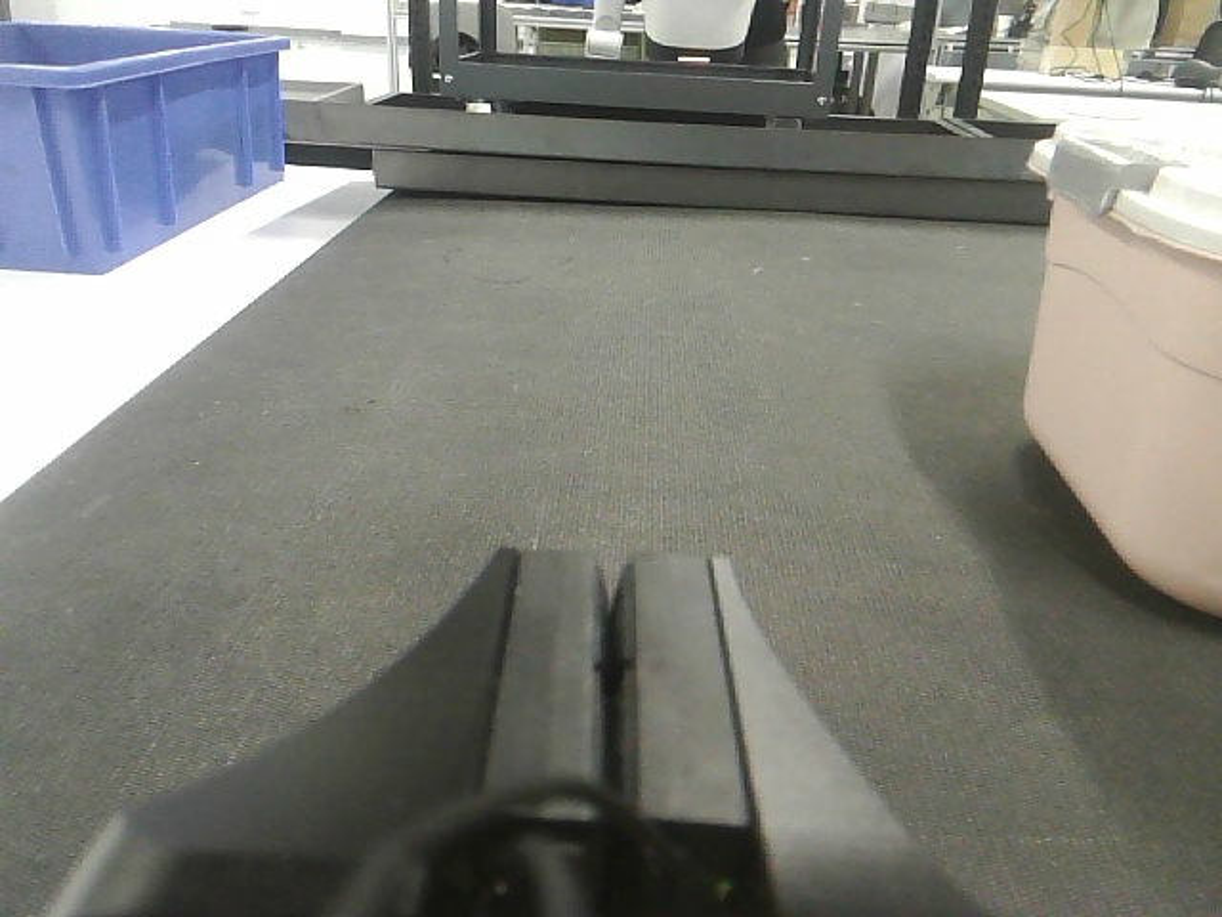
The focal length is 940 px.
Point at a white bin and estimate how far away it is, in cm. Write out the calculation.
Pixel: (1121, 405)
Edge pixels: (1123, 190), (1123, 558)
Size in pixels = 558 − 190 = 368 px
True size ≈ 14.1 cm
Distance from the camera = focal length × true size ÷ size in pixels = 940 × 14.1 ÷ 368 = 36.0 cm
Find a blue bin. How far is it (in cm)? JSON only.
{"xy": [138, 132], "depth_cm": 77.8}
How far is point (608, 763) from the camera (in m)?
0.076
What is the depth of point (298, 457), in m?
0.460
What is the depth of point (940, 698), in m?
0.315
